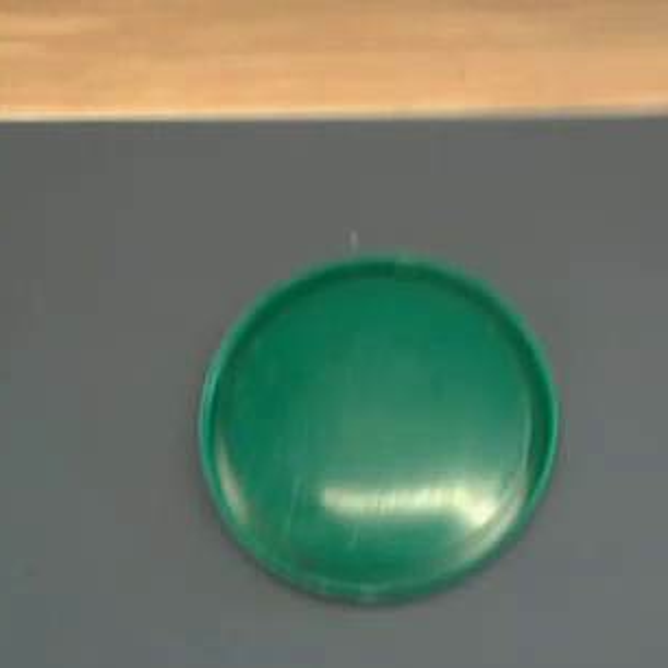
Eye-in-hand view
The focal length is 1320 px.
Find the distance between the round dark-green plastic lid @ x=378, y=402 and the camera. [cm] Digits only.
33.1
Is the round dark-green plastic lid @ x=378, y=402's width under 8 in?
yes
